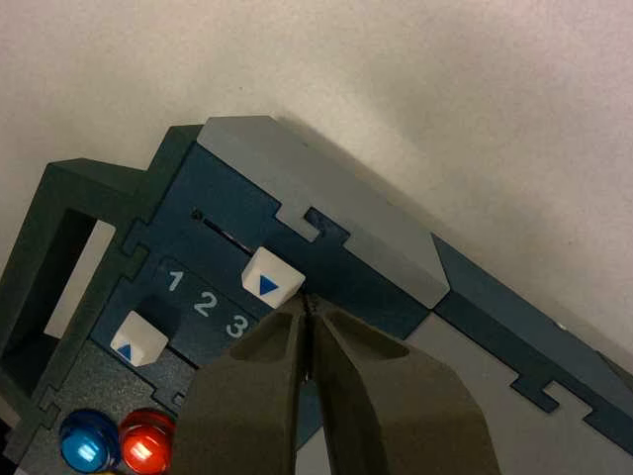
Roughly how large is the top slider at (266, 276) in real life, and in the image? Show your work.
True size: about 1.8 cm
Edge pixels: (247, 263), (293, 294)
Size in the image = sqrt((293 - 247)^2 + (294 - 263)^2) = 55 px
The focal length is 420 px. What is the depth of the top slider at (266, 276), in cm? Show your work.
Depth = focal length * true size / size in the image = 420 * 1.8 / 55 = 13.7 cm
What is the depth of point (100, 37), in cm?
23.6
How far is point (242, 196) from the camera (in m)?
0.147
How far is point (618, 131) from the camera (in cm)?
19.0
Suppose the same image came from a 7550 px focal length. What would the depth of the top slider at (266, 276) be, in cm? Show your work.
Depth = focal length * true size / size in the image = 7550 * 1.8 / 55 = 247.1 cm
